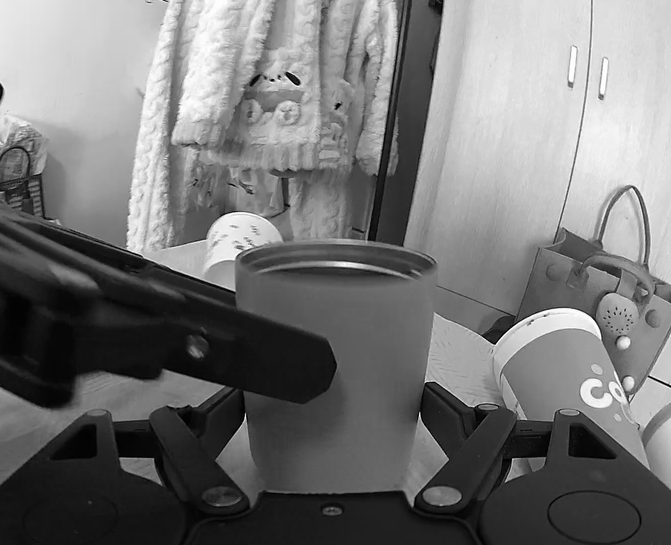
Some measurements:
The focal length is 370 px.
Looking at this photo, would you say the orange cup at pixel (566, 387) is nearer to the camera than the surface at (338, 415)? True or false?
False.
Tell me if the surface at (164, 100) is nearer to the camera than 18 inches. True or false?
False.
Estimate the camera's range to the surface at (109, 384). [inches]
Roughly 7.9 inches.
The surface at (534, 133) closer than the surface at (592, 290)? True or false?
False.
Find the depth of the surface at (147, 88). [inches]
Roughly 29.4 inches.
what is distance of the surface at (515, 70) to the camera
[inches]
Roughly 26.2 inches.
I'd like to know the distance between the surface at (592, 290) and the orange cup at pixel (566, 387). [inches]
Roughly 18.7 inches.
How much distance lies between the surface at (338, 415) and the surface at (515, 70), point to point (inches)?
Roughly 33.5 inches.
